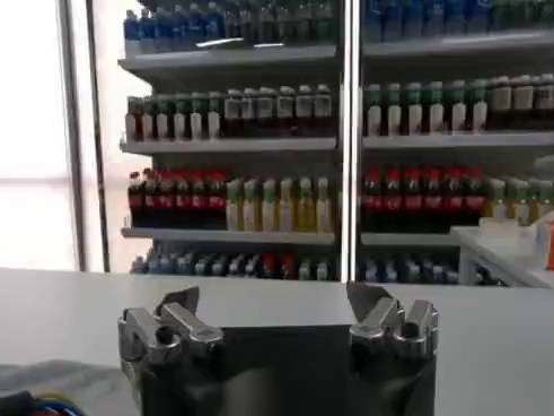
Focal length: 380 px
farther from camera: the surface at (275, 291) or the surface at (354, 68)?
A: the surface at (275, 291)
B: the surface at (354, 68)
B

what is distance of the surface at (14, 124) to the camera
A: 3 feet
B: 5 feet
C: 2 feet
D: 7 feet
D

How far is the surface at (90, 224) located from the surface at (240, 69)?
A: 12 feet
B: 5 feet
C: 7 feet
B

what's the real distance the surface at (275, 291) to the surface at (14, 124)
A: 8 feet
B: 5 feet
A

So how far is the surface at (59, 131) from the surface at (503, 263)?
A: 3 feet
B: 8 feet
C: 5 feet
B

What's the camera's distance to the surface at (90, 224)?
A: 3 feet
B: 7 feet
B

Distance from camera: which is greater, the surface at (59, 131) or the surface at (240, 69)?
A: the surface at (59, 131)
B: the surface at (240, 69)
A

